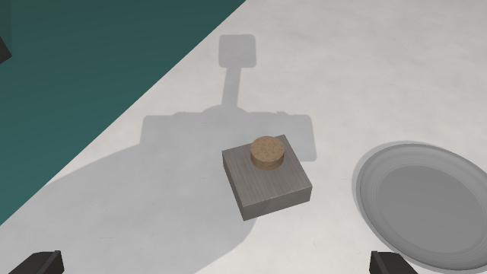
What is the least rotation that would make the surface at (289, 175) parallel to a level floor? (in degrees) 0
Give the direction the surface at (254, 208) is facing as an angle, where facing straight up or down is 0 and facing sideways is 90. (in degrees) 90
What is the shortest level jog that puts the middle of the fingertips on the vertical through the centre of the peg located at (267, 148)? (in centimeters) 17.9
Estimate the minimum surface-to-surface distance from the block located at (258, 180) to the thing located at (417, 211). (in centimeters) 4.2
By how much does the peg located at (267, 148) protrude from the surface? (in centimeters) 1.3
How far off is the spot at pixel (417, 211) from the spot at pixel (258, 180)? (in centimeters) 14.8
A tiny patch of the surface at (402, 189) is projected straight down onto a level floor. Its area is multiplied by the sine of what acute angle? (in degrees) 90
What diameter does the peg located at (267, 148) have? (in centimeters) 3.1
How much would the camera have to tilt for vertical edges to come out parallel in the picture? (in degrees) 49
